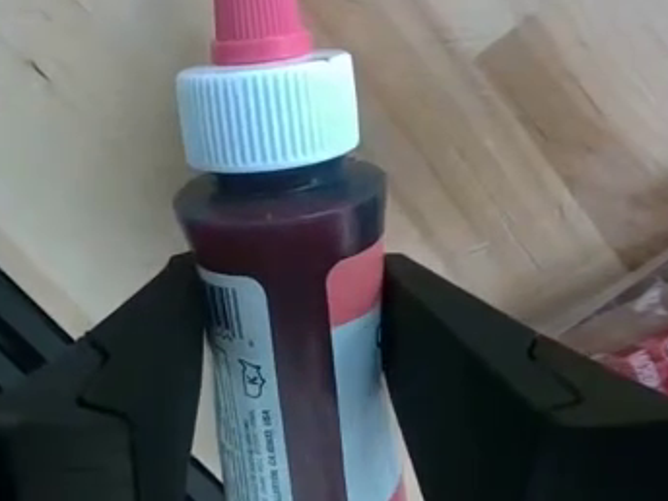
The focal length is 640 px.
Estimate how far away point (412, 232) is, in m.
0.126
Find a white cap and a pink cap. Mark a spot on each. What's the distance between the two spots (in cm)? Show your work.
White cap: pixel (270, 111), depth ~ 8.6 cm
Pink cap: pixel (261, 32), depth ~ 8.8 cm
Difference across the image ~ 1.1 cm
Depth difference = 8.8 - 8.6 = 0.2 cm
Total distance = sqrt(difference across the image**2 + depth difference**2) = sqrt(1.1**2 + 0.2**2) = 1.1 cm
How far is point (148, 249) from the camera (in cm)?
13.1
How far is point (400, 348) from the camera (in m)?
0.091
